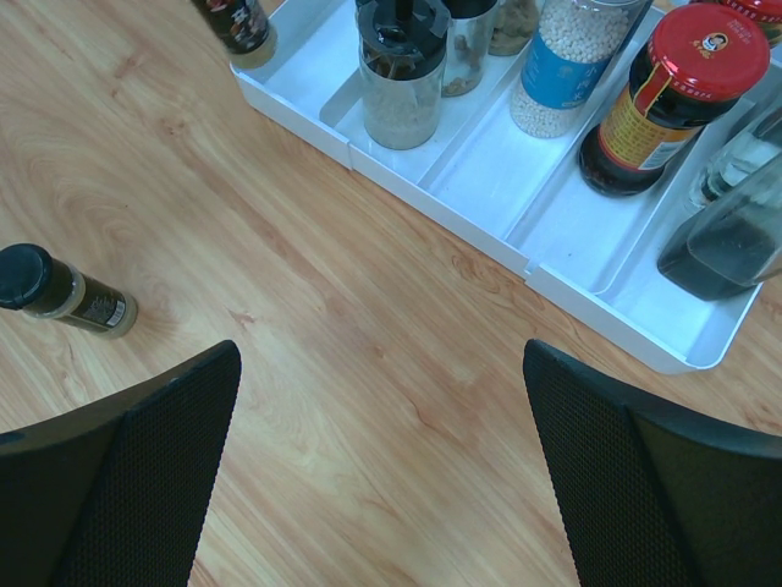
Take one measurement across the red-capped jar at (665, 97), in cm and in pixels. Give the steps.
Physical span ≈ 6.0 cm
Endpoints: (632, 63), (698, 131)
Apparent span = √((698 − 632)² + (131 − 63)²) = 95 px
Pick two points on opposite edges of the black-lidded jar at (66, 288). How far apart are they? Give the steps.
Physical span ≈ 3.7 cm
Endpoints: (57, 321), (73, 267)
Apparent span = √((73 − 57)² + (321 − 267)²) = 56 px
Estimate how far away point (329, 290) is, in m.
0.381
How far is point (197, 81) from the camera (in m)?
0.443
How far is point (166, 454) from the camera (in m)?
0.101
